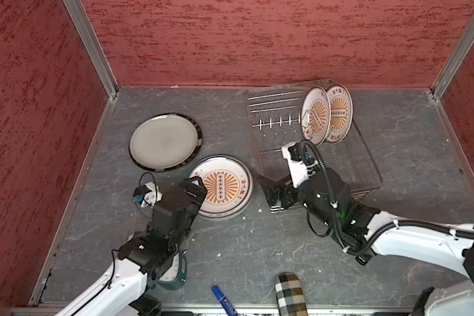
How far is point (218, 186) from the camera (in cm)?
96.1
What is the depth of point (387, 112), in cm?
119.6
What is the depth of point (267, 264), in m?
0.851
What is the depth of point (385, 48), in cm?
114.7
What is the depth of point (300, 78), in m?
1.257
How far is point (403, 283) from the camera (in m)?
0.831
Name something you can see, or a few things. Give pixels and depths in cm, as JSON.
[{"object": "dark rimmed cream plate", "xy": [161, 142], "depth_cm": 105.6}, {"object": "white grey line plate", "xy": [167, 141], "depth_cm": 105.7}]
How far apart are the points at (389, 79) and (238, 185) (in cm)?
70.1
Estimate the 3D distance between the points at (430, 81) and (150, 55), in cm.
102.2
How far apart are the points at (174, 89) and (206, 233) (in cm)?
57.8
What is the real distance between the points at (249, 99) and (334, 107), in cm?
27.2
